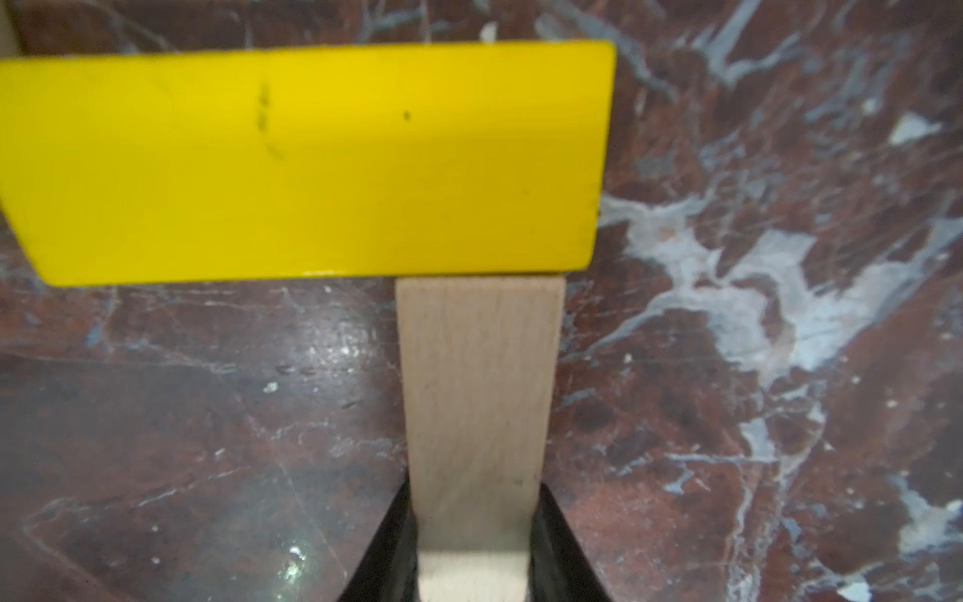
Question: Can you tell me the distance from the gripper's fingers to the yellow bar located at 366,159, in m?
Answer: Approximately 0.085 m

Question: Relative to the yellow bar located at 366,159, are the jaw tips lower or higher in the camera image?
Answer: Lower

